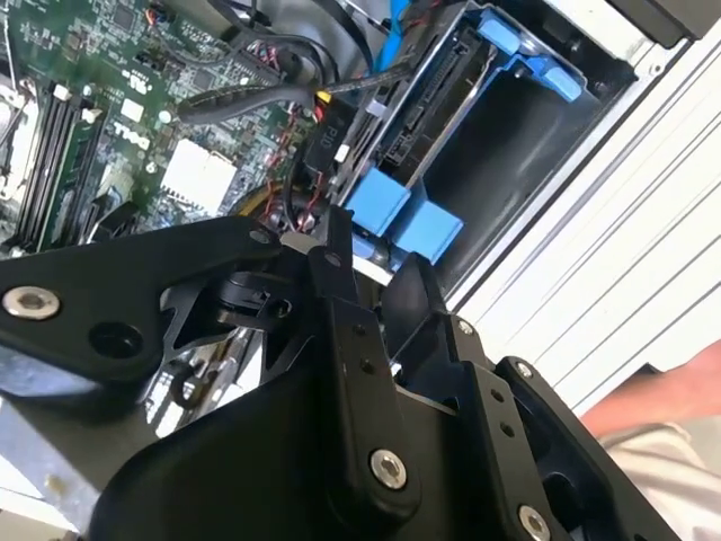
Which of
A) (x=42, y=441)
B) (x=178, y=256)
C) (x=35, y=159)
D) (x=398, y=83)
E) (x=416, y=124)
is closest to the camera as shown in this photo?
(x=42, y=441)

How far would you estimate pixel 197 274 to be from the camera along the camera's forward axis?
0.295ft

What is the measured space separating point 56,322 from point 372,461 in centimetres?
5.0

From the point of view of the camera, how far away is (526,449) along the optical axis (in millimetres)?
80

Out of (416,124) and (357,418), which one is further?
(416,124)

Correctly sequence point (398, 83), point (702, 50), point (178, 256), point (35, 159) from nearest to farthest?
point (178, 256), point (398, 83), point (702, 50), point (35, 159)

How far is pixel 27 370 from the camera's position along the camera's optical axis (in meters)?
0.06

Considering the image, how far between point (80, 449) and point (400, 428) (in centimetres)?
4.6

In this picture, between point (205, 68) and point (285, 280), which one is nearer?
point (285, 280)

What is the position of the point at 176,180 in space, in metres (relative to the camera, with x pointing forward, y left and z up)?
(0.335, 0.138, 0.066)

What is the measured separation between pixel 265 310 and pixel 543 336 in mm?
363

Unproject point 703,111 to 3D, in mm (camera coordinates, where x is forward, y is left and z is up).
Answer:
(313, -245, 112)

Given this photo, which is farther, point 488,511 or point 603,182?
point 603,182

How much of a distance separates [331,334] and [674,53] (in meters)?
0.16

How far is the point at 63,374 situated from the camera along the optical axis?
0.06m

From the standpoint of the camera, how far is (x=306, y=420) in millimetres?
75

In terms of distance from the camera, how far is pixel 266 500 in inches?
2.37

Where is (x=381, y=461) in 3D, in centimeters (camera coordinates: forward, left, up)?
(6.4, -0.3, -2.8)

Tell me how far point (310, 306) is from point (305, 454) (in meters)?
0.04

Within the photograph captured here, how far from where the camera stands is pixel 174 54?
0.968ft

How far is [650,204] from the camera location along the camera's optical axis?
34.7 centimetres

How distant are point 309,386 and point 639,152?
0.35 metres

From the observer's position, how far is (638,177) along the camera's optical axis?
1.109 ft
